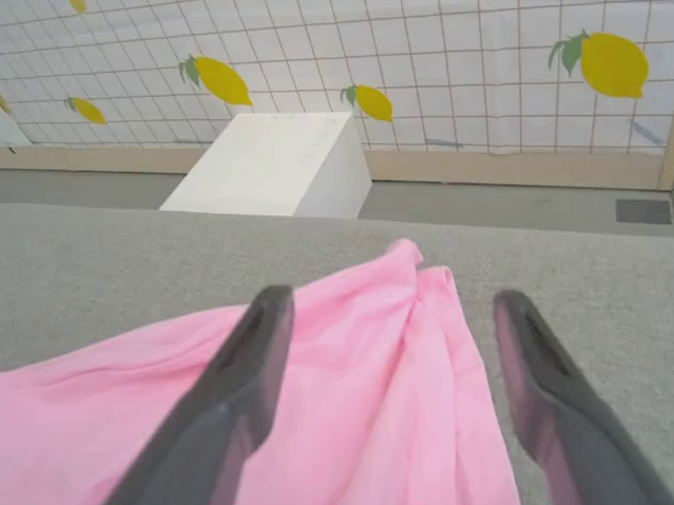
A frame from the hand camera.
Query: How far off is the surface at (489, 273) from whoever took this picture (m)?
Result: About 0.259 metres from the camera.
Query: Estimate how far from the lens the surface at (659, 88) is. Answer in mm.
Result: 619 millimetres.
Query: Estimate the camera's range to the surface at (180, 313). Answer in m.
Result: Looks like 0.288 metres.
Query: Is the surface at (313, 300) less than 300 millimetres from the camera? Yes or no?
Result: yes
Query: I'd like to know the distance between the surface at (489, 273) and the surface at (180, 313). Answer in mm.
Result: Somewhere around 165 millimetres.
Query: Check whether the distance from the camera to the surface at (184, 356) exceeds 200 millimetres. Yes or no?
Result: yes
